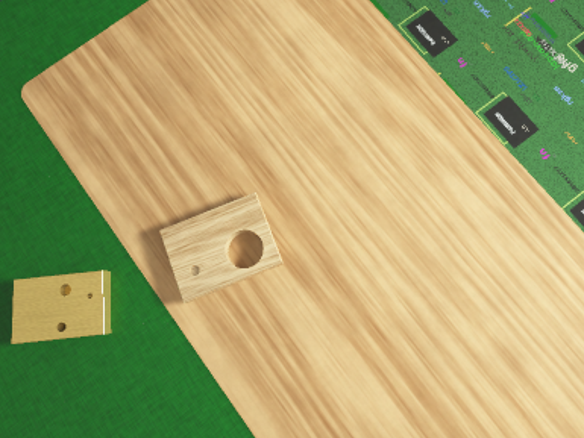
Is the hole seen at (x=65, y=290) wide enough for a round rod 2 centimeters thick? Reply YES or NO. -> NO
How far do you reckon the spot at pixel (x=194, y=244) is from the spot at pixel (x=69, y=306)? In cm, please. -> ~13 centimeters
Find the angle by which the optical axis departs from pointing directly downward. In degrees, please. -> ~11°
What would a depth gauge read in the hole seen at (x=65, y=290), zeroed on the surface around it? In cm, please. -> ~1 centimeter
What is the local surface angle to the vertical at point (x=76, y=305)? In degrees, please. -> ~90°
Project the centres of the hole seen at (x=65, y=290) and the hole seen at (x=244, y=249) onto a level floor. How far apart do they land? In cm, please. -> ~18 centimeters
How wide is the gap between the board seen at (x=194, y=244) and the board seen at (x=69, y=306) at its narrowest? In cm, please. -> ~6 centimeters
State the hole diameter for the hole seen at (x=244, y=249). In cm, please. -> ~4 centimeters
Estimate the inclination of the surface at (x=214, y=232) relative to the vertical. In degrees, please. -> ~90°
